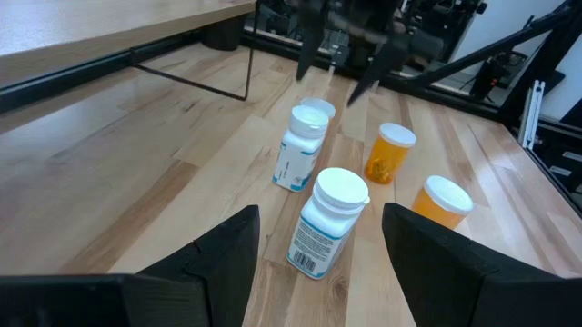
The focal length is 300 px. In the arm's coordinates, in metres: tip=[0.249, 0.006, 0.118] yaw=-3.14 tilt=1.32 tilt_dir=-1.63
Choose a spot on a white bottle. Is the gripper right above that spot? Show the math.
White bottle: at (332, 209)
Spot straight below the gripper: below the picture
Gap right in the picture ≈ 0.032 m
Gap up in the picture ≈ 0.074 m
Picture right, in the arm's axes = (cos(yaw), sin(yaw)) = (cos(-3.14), sin(-3.14)) = (-1.000, -0.002)
Picture up, in the arm's axes = (-sin(yaw), cos(yaw)) = (0.002, -1.000)
Move = gap right × picture right + gap up × picture up = 0.032 × (-1.000, -0.002) + 0.074 × (0.002, -1.000) = (-0.032, -0.074) m
Target = tip + move = (0.249, 0.006) + (-0.032, -0.074) = (0.217, -0.068) m
Distance to move = √((-0.032)² + (-0.074)²) = 0.081 m
Lined up (within 0.02 m)? 0.081 ≥ 0.02, so no
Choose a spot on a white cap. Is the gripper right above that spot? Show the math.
White cap: at (447, 194)
Spot straight below the gripper: below the picture
Gap right in the picture ≈ 0.145 m
Gap up in the picture ≈ 0.122 m
Picture right, in the arm's axes = (cos(yaw), sin(yaw)) = (cos(-3.14), sin(-3.14)) = (-1.000, -0.002)
Picture up, in the arm's axes = (-sin(yaw), cos(yaw)) = (0.002, -1.000)
Move = gap right × picture right + gap up × picture up = 0.145 × (-1.000, -0.002) + 0.122 × (0.002, -1.000) = (-0.145, -0.122) m
Target = tip + move = (0.249, 0.006) + (-0.145, -0.122) = (0.104, -0.116) m
Distance to move = √((-0.145)² + (-0.122)²) = 0.189 m
Lined up (within 0.02 m)? 0.189 ≥ 0.02, so no
